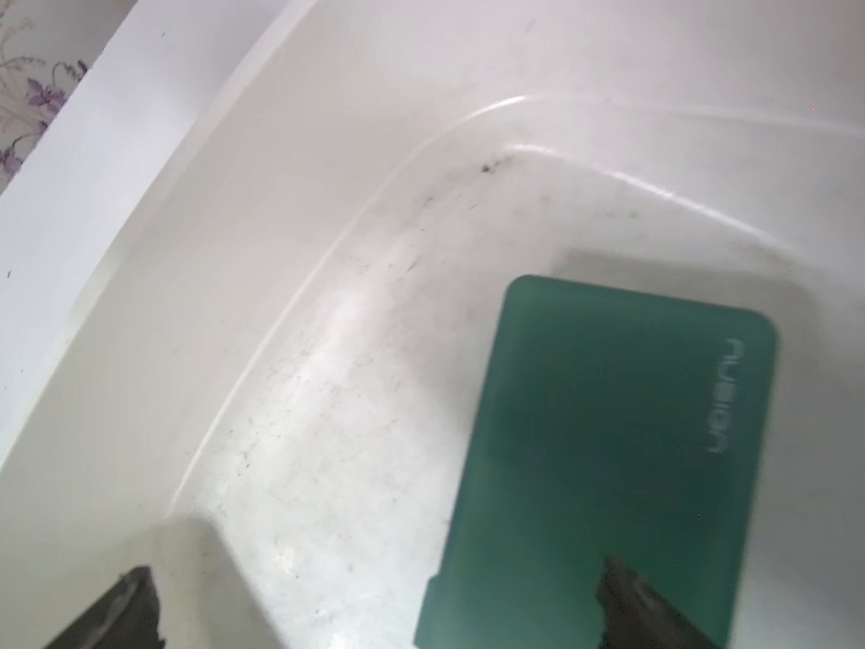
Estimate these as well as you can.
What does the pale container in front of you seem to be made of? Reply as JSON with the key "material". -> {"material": "plastic"}
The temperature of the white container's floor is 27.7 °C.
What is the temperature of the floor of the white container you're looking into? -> 27.7 °C
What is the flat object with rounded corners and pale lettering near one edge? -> A green drive enclosure or similar case
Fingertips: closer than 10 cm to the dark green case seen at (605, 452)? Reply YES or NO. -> YES
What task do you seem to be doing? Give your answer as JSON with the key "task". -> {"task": "reaching into a white container to pick up the item lying in it, or having just put it there"}
